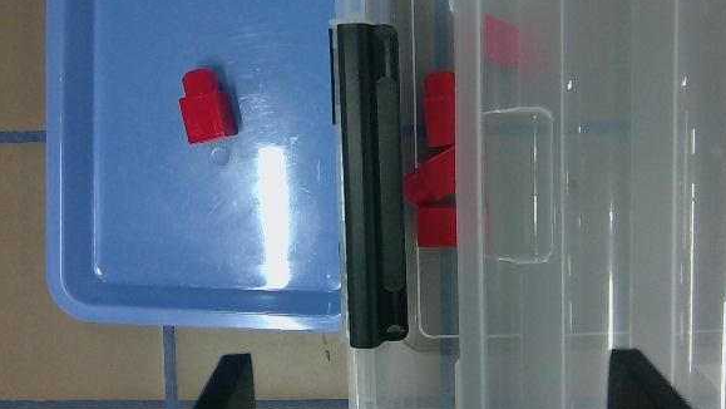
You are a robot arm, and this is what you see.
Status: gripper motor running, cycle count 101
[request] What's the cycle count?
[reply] The cycle count is 101.
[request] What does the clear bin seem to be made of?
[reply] It seems to be made of translucent plastic.
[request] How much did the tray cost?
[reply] Can't tell from the photo.
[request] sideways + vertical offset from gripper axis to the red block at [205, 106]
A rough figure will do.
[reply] 157 mm left, 62 mm up
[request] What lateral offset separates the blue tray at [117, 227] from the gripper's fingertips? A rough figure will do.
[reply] 241 mm left
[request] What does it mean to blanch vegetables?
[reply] Boil briefly, then chill in ice water.
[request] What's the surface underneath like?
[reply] It's a tan surface with dark blue lines across it.
